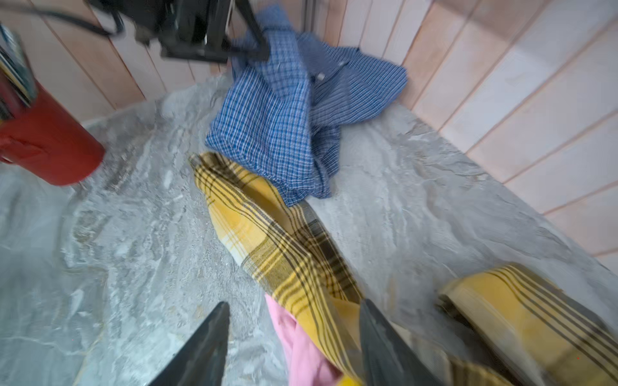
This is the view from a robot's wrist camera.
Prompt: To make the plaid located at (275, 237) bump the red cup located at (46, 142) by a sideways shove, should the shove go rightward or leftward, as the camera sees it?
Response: Leftward.

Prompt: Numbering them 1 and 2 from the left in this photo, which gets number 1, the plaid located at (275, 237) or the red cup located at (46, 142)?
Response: The red cup.

